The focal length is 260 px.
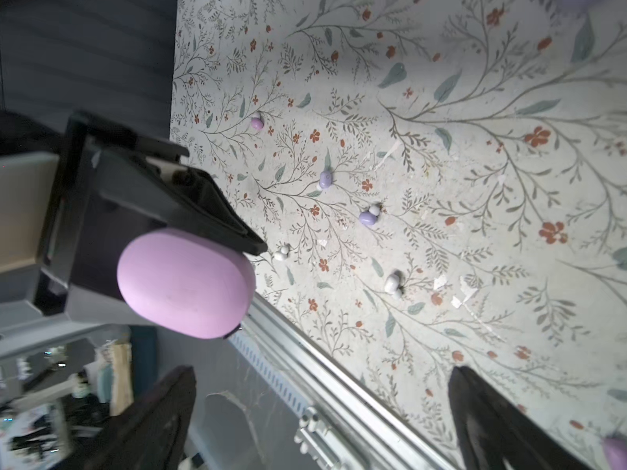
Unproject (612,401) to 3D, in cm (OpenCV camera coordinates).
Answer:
(23.4, 12.1, 20.0)

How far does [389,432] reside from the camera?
1.100 feet

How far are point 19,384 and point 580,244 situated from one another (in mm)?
1191

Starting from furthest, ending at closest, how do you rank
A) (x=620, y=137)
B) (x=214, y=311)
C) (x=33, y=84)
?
(x=33, y=84) → (x=620, y=137) → (x=214, y=311)

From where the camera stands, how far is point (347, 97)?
32.6 centimetres

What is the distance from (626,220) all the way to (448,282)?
0.14m

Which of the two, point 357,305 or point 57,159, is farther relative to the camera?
point 357,305

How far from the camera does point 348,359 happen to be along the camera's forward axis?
14.42 inches

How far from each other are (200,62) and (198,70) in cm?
1.5

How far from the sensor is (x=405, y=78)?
0.911 ft

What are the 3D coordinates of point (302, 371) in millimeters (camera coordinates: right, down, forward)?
(-17, 203, 428)

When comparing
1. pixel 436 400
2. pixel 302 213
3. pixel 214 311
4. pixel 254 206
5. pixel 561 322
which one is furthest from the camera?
pixel 254 206

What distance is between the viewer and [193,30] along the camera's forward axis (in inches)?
21.34

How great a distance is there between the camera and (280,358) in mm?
460

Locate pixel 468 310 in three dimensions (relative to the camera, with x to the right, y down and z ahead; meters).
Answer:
(0.156, 0.071, 0.261)

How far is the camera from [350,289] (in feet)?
1.15

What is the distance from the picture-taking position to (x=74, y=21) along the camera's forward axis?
1.695 feet

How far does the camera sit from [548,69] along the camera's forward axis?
0.20m

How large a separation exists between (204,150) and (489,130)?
506 millimetres

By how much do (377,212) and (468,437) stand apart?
9.50 inches

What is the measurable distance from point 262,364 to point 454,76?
19.59 inches

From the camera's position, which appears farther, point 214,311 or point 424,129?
point 424,129

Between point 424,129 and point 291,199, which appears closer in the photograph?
point 424,129
